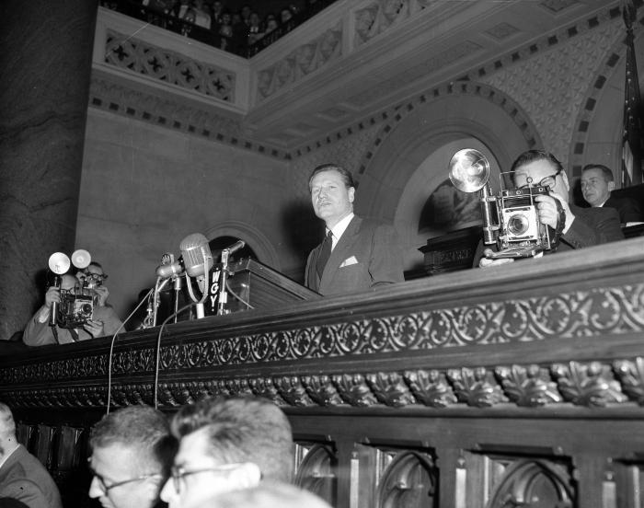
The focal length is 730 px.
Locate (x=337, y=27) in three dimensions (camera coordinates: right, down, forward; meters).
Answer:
(0.20, -2.99, 9.58)

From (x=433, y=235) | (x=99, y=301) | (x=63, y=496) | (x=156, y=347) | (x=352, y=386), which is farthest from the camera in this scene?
(x=433, y=235)

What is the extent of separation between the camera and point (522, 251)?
93.0 inches

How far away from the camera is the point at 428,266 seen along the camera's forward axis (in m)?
6.95

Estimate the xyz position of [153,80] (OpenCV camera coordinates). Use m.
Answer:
(-2.31, -2.37, 9.94)

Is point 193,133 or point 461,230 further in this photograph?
point 193,133

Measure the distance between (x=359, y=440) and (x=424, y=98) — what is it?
7661mm

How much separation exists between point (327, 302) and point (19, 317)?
172 inches

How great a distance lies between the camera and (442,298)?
1801 mm

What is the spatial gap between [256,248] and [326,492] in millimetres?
9006

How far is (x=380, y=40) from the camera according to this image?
866 centimetres

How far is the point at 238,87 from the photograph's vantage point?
1074 centimetres

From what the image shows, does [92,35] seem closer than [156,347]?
No

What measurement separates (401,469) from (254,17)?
34.7 feet

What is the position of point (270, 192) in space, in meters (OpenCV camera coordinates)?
(-0.81, -0.95, 11.34)

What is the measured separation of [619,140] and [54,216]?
17.6 ft

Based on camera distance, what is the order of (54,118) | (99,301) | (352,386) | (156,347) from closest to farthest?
(352,386), (156,347), (99,301), (54,118)

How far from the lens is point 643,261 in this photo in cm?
141

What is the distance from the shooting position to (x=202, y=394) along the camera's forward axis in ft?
8.38

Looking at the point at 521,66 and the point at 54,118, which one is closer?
the point at 54,118

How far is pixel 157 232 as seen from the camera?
10.1 meters

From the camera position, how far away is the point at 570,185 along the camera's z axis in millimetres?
7453

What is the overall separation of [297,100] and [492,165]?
9.65ft
